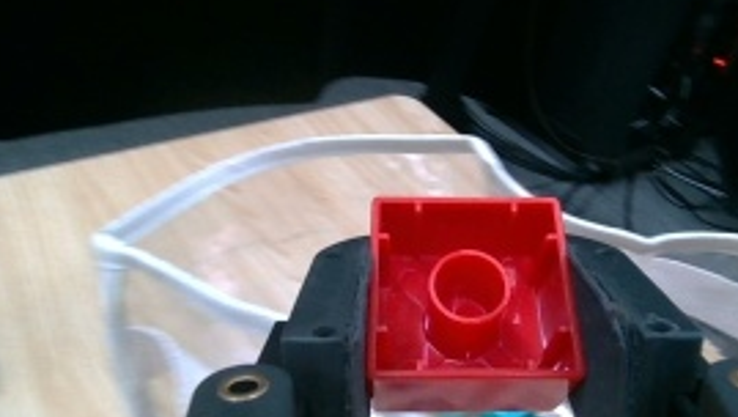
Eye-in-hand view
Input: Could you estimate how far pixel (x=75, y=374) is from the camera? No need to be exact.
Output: 36 cm
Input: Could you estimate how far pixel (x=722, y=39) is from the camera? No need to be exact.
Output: 174 cm
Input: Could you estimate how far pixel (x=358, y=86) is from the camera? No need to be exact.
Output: 173 cm
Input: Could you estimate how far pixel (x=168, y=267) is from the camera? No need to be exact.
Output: 20 cm
